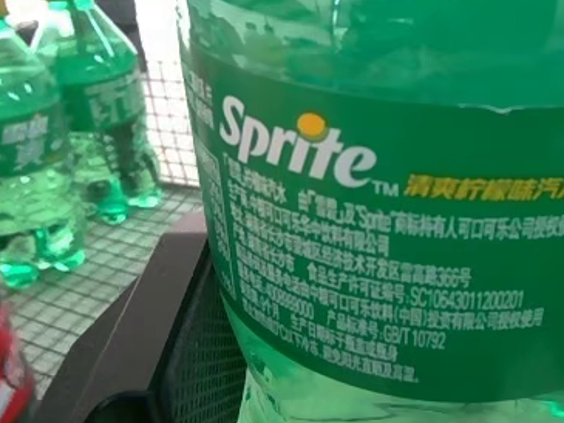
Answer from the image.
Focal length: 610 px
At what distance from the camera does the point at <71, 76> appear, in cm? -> 36.9 cm from the camera.
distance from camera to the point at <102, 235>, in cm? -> Maybe 41.6 cm.
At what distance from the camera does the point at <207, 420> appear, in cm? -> Roughly 7.2 cm.
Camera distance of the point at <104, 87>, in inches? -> Around 14.9 in.
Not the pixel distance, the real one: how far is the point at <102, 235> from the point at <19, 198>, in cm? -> About 8.3 cm, straight-line.
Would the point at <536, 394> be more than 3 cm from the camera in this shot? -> yes
